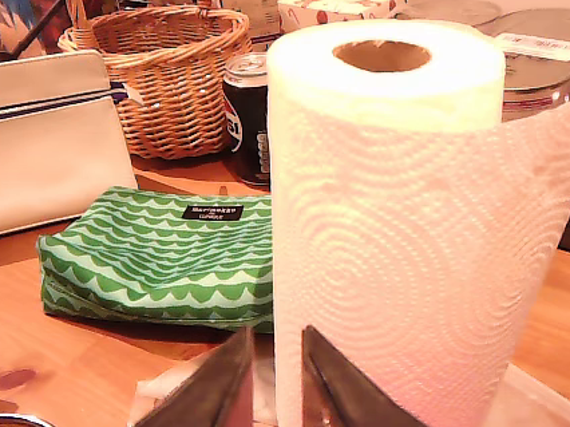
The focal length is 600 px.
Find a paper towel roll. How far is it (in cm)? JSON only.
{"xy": [423, 209], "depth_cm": 20.2}
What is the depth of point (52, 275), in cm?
43.4
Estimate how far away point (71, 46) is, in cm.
62.0
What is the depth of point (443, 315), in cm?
23.1
